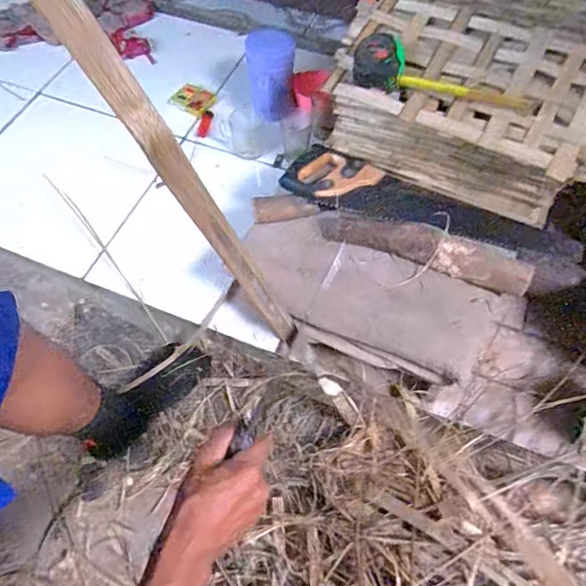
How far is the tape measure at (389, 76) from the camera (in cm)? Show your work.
Endpoints: (351, 68), (530, 102)
Physical span: about 26.7 cm
Span in pixels = sqrt((530 - 351)^2 + (102 - 68)^2) = 182 px
Focal length: about 480 px
Distance = focal length * physical span / span in pixels = 480 * 26.7 / 182 = 70.4 cm
